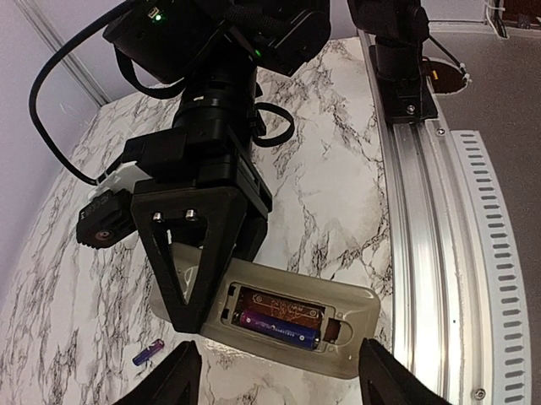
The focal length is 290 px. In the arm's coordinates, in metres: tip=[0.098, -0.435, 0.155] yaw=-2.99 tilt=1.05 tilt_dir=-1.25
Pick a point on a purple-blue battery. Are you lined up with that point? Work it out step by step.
Purple-blue battery: pixel (297, 335)
Going straight down, the gripper lands at: (302, 362)
Offset right in the image ≈ 0.000 m
Offset up in the image ≈ 0.012 m
Image right, in the arm's axes = (cos(yaw), sin(yaw)) = (cos(-2.99), sin(-2.99)) = (-0.989, -0.151)
Image up, in the arm's axes = (-sin(yaw), cos(yaw)) = (0.151, -0.989)
Move = offset right × image right + offset up × image up = 0.000 × (-0.989, -0.151) + 0.012 × (0.151, -0.989) = (0.002, -0.012) m
Target = tip + move = (0.098, -0.435) + (0.002, -0.012) = (0.100, -0.447) m
Distance to move = √(0.002² + (-0.012)²) = 0.012 m
Lined up (within 0.02 m)? 0.012 < 0.02, so yes
